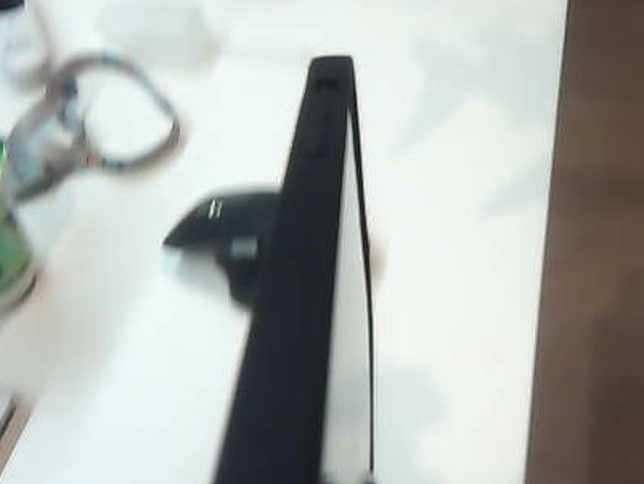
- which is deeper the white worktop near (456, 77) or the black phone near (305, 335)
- The white worktop
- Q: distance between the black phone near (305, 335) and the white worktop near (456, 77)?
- 50.9 cm
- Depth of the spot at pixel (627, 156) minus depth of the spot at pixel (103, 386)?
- 109.4 cm
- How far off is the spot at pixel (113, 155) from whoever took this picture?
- 52.5 cm
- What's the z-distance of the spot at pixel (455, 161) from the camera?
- 50.6 cm
